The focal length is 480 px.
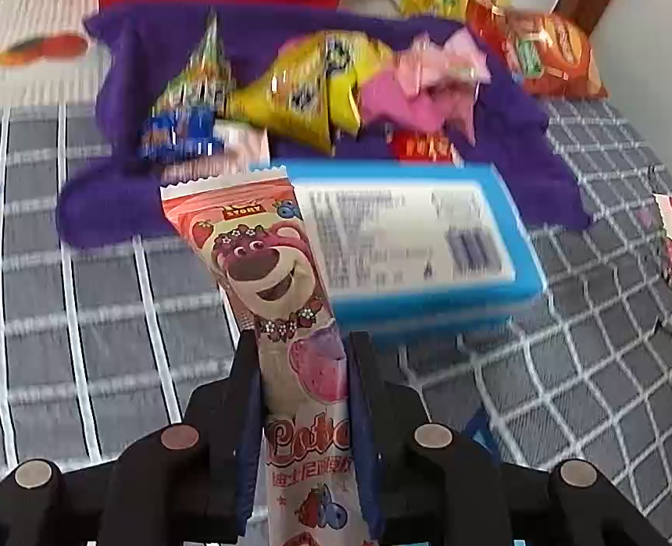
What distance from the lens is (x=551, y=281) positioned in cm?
33.1

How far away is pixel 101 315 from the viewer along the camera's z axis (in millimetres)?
229

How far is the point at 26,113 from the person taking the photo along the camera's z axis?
27.2 cm

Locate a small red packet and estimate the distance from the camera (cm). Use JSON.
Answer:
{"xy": [425, 148], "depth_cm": 33.0}

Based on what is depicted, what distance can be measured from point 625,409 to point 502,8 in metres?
0.402

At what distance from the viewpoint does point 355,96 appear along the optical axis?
0.309m

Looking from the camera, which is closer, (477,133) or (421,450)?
(421,450)

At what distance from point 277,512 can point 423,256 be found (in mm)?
156

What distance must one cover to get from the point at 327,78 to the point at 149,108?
4.84 inches

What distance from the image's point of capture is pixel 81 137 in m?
0.278

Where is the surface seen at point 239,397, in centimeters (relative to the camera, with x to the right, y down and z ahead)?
(-1.9, 2.5, 9.3)

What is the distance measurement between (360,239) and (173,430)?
159mm

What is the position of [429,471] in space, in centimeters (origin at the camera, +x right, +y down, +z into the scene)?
(1.6, 3.4, 7.6)

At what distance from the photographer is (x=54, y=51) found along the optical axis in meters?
0.318

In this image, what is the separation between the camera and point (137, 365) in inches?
8.75

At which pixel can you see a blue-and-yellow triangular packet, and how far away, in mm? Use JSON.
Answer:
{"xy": [194, 87], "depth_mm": 282}

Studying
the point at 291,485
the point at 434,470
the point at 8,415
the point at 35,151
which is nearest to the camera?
the point at 434,470

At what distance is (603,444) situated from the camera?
0.267 metres

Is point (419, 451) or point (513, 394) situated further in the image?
point (513, 394)

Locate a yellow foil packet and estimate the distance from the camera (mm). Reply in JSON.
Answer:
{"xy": [312, 87], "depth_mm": 276}

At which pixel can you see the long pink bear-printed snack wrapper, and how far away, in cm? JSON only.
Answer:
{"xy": [292, 369], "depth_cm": 10.6}

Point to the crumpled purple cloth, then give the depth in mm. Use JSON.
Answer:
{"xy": [538, 158], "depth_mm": 362}

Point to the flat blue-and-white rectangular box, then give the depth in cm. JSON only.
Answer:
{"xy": [413, 251], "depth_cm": 23.3}
